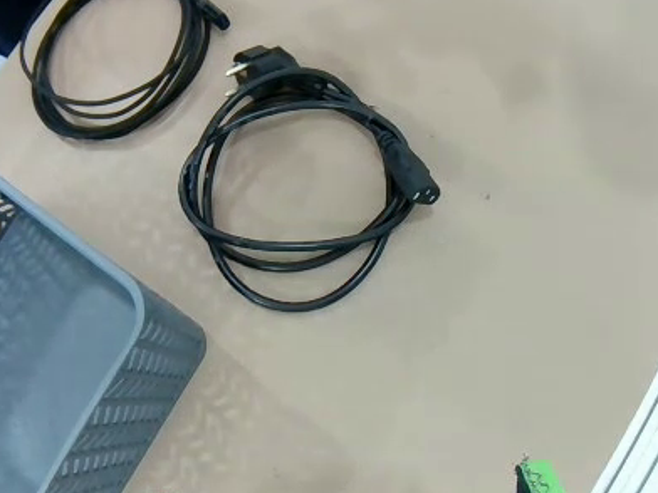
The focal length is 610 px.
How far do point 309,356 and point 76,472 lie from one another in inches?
6.60

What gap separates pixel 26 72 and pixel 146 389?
302mm

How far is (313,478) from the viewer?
1.234 ft

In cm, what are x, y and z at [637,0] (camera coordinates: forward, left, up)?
(44.9, -26.1, 21.7)

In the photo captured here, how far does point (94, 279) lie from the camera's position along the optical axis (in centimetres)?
42.7

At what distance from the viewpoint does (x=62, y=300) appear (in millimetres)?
426

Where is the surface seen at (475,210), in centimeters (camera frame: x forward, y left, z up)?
(41.1, -10.1, 2.6)

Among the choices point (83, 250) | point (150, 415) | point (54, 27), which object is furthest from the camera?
point (54, 27)

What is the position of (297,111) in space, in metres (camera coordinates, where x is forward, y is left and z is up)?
(0.441, 0.023, 0.100)

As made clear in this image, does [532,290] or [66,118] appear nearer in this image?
[532,290]

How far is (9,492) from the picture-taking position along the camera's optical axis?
0.396 meters

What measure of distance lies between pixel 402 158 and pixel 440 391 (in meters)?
0.152

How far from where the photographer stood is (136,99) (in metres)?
0.457

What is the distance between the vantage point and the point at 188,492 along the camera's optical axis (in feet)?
1.250

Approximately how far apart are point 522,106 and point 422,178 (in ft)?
0.391

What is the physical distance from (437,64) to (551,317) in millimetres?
205

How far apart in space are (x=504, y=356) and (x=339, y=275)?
122mm

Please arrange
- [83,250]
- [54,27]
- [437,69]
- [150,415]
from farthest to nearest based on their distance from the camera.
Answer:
[54,27] → [437,69] → [150,415] → [83,250]

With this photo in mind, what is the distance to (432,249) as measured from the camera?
0.407 m

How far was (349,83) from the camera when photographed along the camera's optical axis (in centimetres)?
44.5

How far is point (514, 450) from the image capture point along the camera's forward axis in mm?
369

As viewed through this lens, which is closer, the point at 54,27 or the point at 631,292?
the point at 631,292

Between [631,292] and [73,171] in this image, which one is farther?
[73,171]
